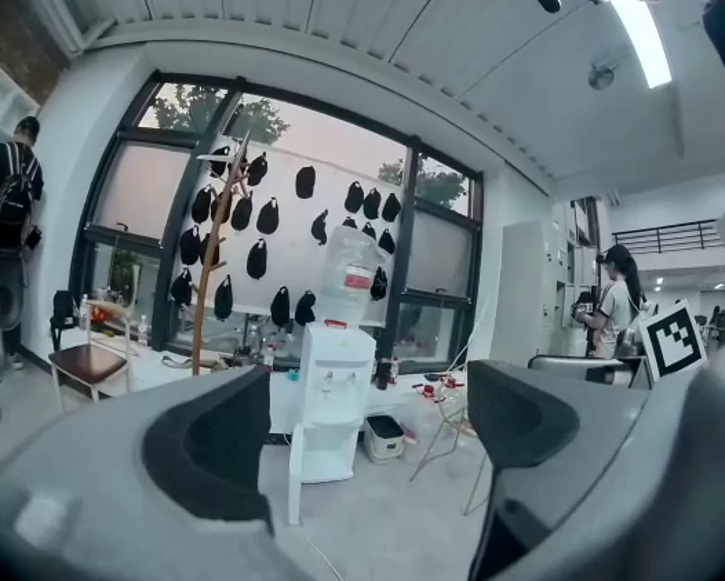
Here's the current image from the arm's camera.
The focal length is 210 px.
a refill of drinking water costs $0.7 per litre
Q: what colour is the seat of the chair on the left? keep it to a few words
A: dark brown
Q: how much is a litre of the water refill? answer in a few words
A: $0.7 per litre
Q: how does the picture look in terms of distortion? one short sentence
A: it has strong fisheye distortion, with straight lines bending into curves.
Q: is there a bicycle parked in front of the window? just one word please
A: no
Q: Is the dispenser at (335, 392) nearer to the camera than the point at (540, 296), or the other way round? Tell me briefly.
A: The nearer one is the dispenser at (335, 392).
